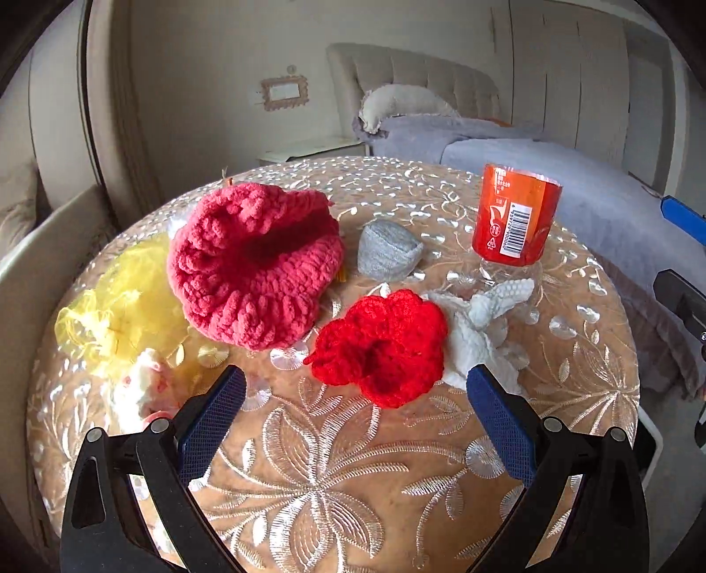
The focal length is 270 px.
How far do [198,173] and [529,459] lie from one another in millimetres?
1529

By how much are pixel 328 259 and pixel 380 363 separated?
90 mm

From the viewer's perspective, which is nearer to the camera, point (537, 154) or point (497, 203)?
point (497, 203)

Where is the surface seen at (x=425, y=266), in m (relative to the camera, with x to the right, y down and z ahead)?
(0.062, -0.026, 0.231)

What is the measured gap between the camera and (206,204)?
0.12m

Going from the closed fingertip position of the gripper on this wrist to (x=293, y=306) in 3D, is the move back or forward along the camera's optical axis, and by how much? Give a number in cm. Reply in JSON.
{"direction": "forward", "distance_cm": 3.5}

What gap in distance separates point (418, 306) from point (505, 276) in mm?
61

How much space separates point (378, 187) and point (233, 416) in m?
0.37

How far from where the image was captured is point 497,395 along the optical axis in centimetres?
8.3

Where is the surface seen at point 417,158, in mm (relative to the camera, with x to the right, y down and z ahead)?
(276, -600, 1062)

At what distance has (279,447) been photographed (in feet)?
0.40

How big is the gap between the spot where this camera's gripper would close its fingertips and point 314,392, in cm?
3.5

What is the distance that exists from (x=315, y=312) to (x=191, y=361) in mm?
97

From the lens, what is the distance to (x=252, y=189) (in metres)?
0.13

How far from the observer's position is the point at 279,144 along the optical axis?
1314 millimetres

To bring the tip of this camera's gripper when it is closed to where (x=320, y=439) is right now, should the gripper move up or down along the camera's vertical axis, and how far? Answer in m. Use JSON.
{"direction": "down", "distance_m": 0.040}

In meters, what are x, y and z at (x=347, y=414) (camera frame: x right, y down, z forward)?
(-0.004, 0.064, 0.137)

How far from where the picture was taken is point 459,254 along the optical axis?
24.1 centimetres

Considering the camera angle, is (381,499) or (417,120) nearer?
(381,499)

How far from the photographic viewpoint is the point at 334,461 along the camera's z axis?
116 millimetres

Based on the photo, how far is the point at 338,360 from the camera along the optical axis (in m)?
0.13

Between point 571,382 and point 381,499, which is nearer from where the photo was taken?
point 381,499

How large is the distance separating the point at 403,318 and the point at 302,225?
11.8cm

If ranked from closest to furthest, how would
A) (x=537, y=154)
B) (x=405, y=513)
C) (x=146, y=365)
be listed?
(x=405, y=513) → (x=146, y=365) → (x=537, y=154)

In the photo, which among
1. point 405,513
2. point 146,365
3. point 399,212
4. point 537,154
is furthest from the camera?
point 537,154

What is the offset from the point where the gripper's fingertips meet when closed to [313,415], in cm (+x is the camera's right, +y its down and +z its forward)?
(-2.2, 3.0, 0.6)

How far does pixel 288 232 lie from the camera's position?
0.20 meters
